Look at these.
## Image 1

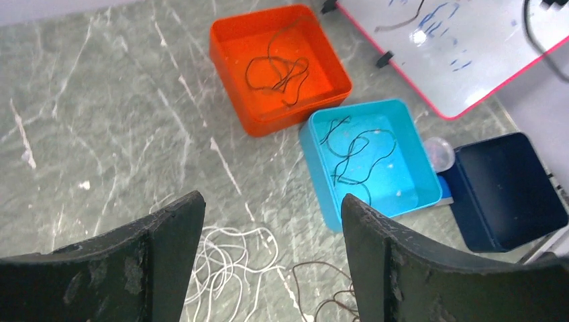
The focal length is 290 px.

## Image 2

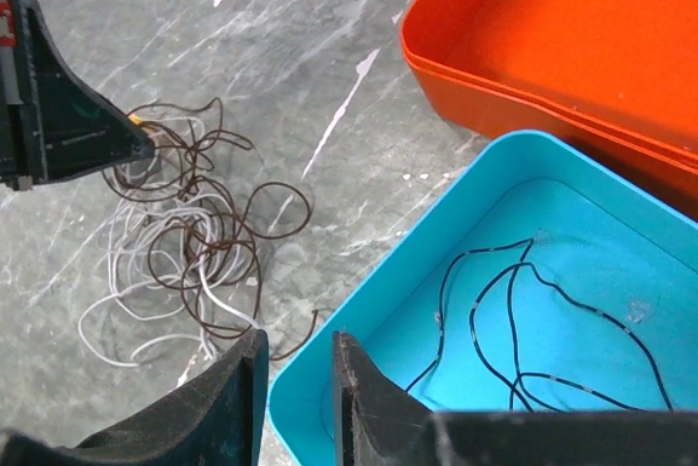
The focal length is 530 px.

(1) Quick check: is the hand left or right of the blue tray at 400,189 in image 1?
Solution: left
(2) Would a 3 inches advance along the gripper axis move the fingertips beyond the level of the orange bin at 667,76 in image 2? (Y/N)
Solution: N
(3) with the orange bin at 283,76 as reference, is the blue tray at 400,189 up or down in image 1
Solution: down
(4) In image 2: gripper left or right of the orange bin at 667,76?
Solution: left
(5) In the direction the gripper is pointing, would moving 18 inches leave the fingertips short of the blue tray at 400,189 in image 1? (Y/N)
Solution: N
